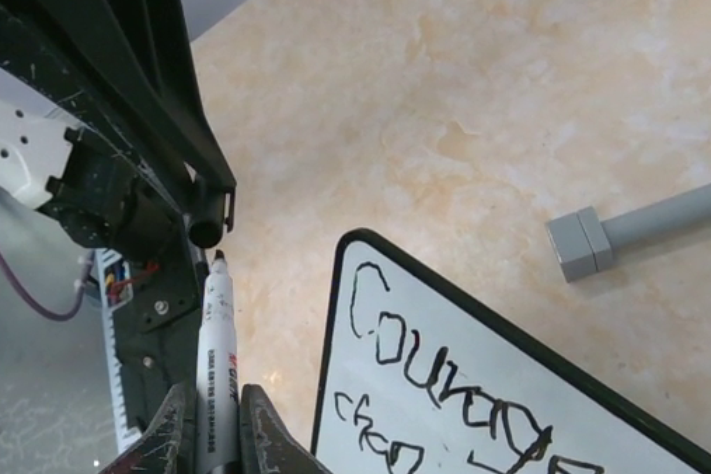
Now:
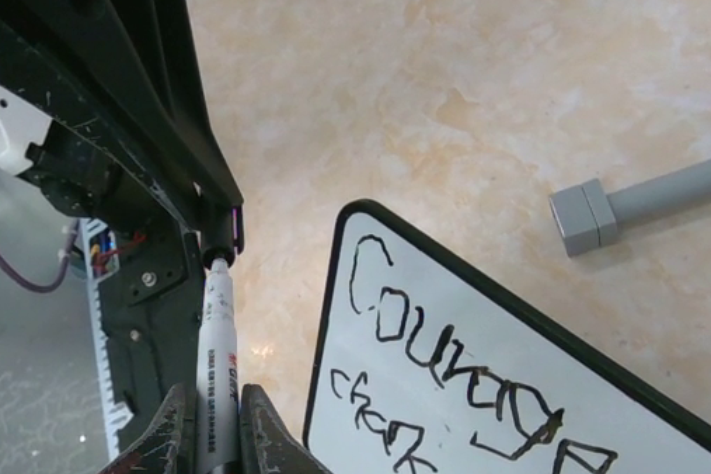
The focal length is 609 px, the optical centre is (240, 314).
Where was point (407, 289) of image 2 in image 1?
[403, 313]
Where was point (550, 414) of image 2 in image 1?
[540, 431]
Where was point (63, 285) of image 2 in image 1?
[79, 314]
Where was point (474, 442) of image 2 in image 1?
[471, 460]
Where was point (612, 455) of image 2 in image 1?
[599, 470]
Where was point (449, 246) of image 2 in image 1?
[451, 272]
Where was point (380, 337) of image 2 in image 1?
[380, 360]
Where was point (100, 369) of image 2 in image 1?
[113, 395]
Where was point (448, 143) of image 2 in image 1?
[448, 174]
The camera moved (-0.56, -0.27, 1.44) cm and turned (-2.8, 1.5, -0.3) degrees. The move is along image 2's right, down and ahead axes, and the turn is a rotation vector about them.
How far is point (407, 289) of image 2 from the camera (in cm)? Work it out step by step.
Match in image 1: (403, 313)
Lens distortion: small
With the camera's turn undone = (403, 313) rotated by (2.8, -1.5, 0.3) degrees = (386, 284)
Disparity in x = 386 - 407 = -21 px
Pixels from centre = 386 - 240 = 146 px
Depth = (focal length * move right - pixels from centre * move ahead) / disparity = (609 * (-0.56) - 146 * 1.44) / (-21) = (-341.04 - 210.24) / (-21) = -551.28 / (-21) = 26.3 cm
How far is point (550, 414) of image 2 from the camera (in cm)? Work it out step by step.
Match in image 1: (540, 431)
Lens distortion: small
With the camera's turn undone = (540, 431) rotated by (2.8, -1.5, 0.3) degrees = (518, 401)
Disparity in x = 518 - 550 = -32 px
Pixels from centre = 518 - 240 = 278 px
Depth = (focal length * move right - pixels from centre * move ahead) / disparity = (609 * (-0.56) - 278 * 1.44) / (-32) = (-341.04 - 400.32) / (-32) = -741.36 / (-32) = 23.2 cm
